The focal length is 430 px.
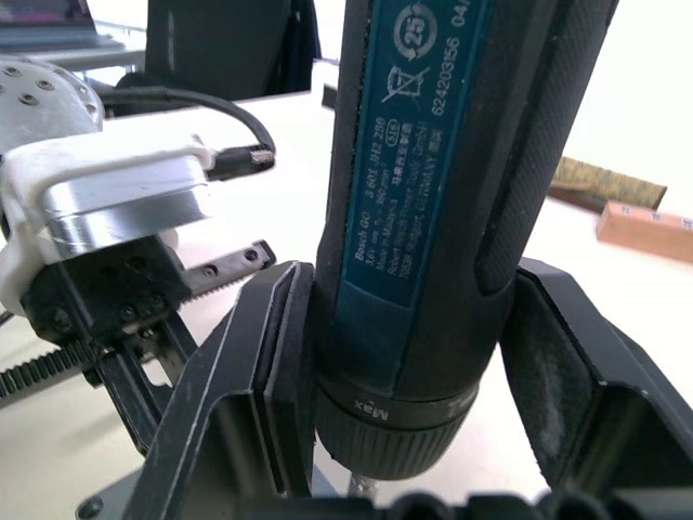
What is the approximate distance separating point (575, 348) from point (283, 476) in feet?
0.159

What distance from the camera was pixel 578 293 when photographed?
0.072m

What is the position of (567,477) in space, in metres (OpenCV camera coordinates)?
(0.034, 0.034, 0.064)

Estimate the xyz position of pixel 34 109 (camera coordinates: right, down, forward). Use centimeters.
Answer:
(-11.1, -5.1, 14.8)

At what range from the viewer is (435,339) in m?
0.071

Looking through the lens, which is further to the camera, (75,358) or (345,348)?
(75,358)

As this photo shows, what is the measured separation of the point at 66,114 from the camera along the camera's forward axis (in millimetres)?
154

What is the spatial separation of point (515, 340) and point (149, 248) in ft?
0.421

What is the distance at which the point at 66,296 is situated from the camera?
13.3 cm

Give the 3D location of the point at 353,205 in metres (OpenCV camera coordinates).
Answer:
(0.001, -0.008, 0.066)

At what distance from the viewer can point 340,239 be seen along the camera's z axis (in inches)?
2.76

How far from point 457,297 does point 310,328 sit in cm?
2.7

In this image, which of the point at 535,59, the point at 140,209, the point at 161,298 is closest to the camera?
the point at 535,59

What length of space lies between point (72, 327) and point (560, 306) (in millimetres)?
148

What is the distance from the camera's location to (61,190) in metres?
0.100

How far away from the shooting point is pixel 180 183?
11.5 cm

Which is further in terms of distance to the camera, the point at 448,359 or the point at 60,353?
the point at 60,353

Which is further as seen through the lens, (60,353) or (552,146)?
(60,353)

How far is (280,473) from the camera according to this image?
0.214 ft

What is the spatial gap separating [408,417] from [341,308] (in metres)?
0.026

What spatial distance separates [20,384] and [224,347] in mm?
129

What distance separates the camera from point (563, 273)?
0.255 feet

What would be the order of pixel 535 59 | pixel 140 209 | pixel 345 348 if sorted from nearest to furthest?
pixel 535 59 → pixel 345 348 → pixel 140 209
